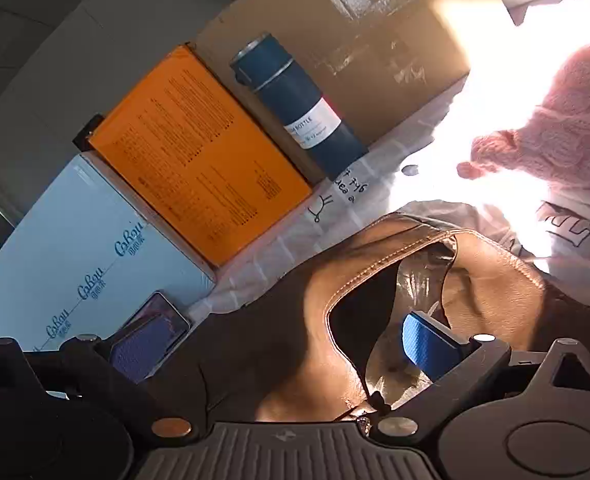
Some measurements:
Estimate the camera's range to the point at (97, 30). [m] Around 2.91 m.
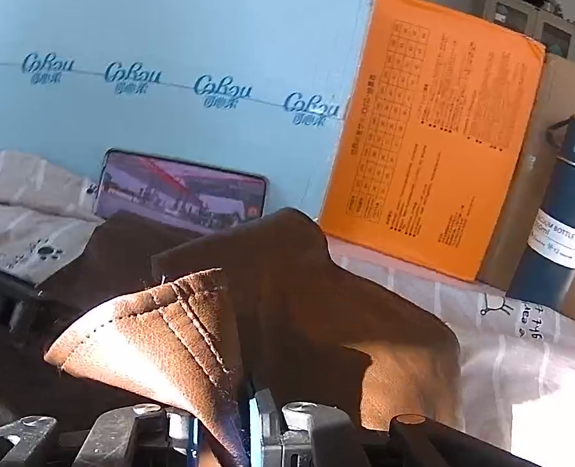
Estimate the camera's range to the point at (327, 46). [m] Around 0.43 m.
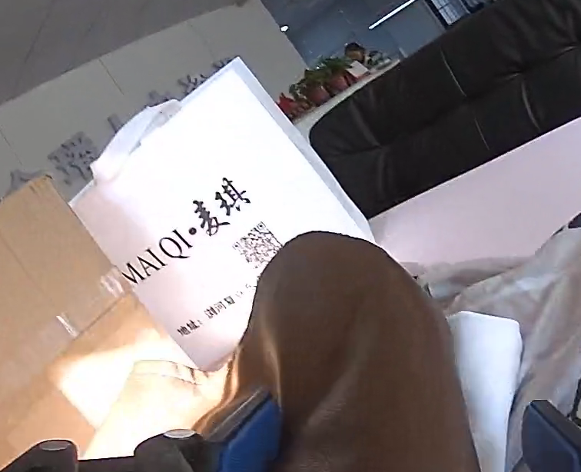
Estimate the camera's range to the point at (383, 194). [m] Around 1.80 m.
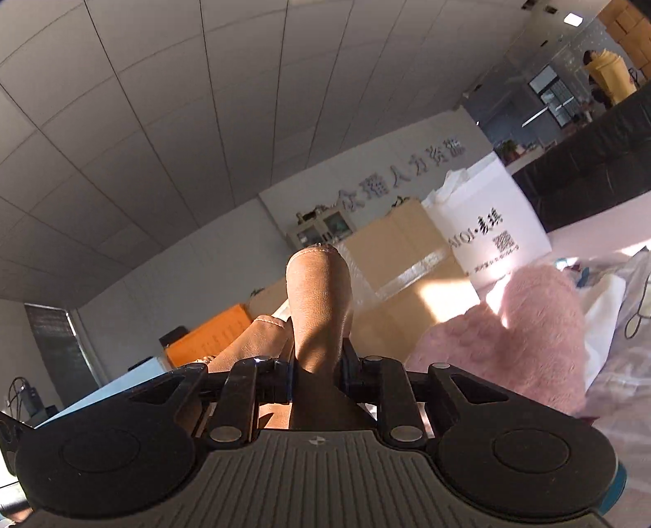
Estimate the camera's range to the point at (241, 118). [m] Around 2.36 m.
